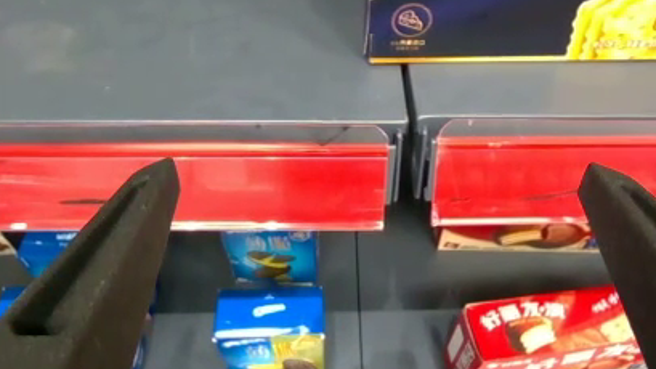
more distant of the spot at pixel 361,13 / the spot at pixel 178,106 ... the spot at pixel 361,13
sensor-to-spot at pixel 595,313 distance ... 49.3 cm
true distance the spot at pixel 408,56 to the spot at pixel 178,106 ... 10.1 cm
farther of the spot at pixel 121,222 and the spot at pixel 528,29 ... the spot at pixel 528,29
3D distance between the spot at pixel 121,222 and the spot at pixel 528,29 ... 18.5 cm
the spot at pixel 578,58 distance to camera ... 22.9 cm
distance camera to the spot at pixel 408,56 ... 23.0 cm
